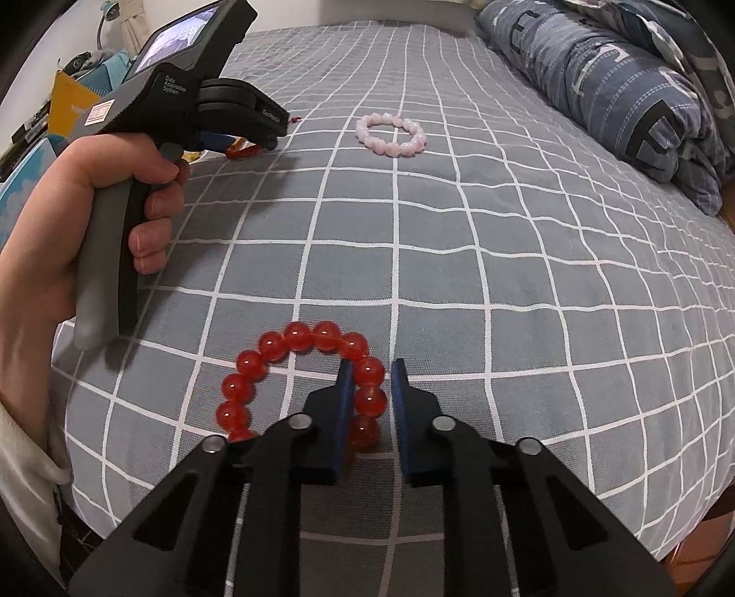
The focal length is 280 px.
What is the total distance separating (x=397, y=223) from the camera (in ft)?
0.55

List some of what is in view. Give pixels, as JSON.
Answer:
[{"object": "red bead bracelet", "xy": [298, 381]}]

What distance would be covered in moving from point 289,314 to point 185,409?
2.83 inches

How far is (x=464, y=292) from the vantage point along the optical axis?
0.14 metres

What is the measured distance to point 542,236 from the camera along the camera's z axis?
16.6 cm

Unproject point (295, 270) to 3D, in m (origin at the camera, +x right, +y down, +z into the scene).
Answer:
(-0.043, -0.015, 0.148)

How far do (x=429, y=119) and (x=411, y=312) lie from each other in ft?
0.78

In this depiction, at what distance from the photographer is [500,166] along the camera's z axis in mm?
206

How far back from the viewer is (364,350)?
0.12 m

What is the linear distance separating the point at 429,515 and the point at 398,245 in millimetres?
136

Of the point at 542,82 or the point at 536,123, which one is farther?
the point at 542,82

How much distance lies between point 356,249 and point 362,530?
0.452 ft

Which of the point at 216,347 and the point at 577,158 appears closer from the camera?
the point at 216,347

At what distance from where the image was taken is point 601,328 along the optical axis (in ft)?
0.42

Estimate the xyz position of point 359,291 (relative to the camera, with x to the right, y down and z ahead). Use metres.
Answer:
(-0.008, -0.004, 0.143)

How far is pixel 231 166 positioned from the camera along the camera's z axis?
0.655 feet

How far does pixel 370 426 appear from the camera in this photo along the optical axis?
0.337ft

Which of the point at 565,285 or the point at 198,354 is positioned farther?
the point at 565,285
